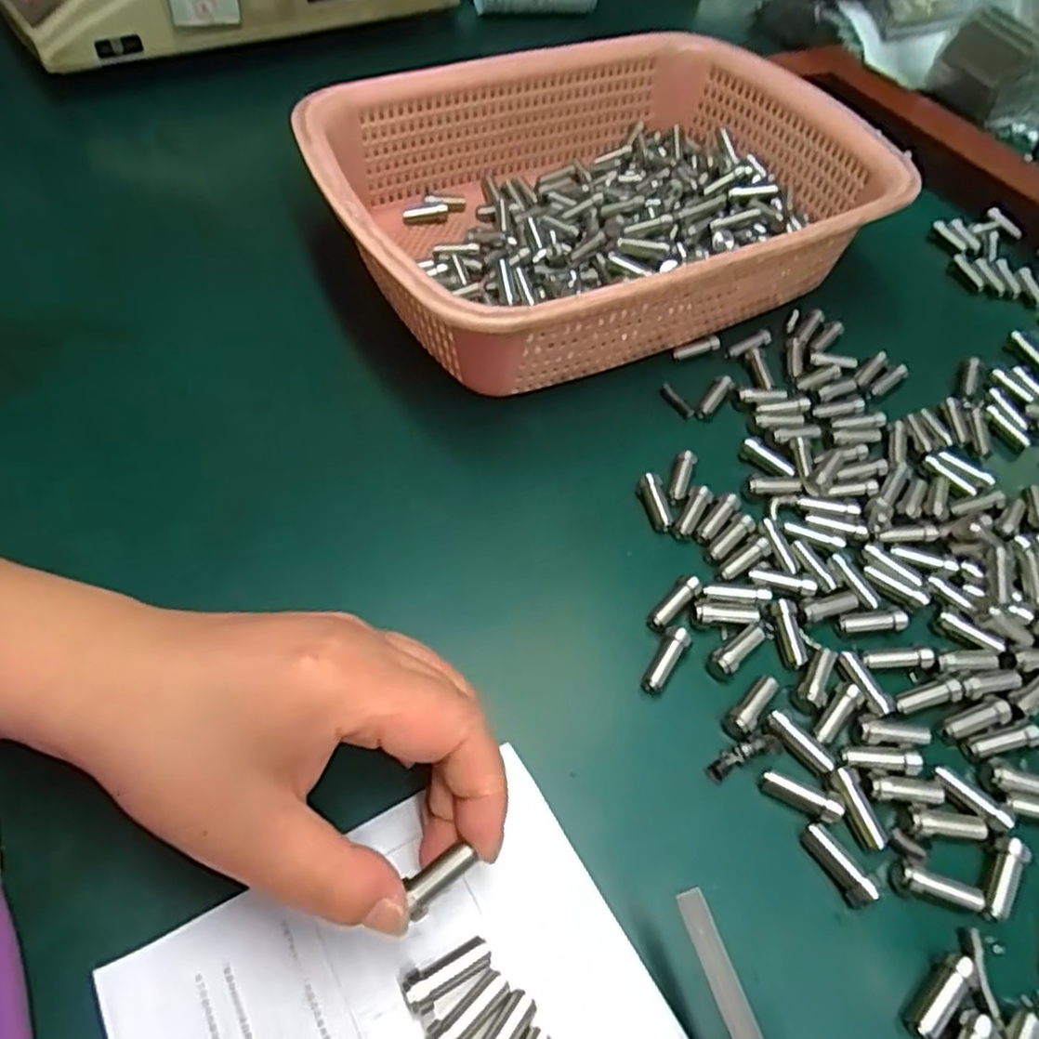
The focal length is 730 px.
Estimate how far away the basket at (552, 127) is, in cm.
40.6
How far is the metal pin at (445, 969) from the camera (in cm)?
21.5
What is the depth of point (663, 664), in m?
0.28
